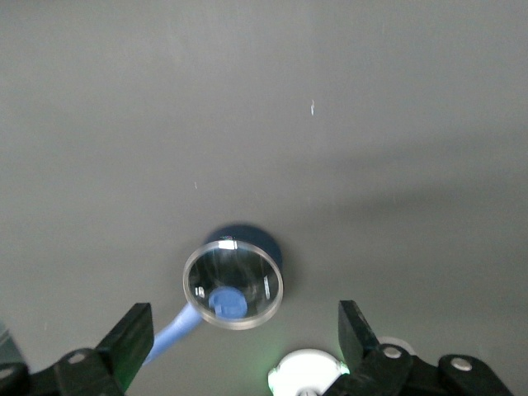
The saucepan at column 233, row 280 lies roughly 15.0 in from the fingertips.
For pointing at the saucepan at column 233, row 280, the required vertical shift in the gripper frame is down.
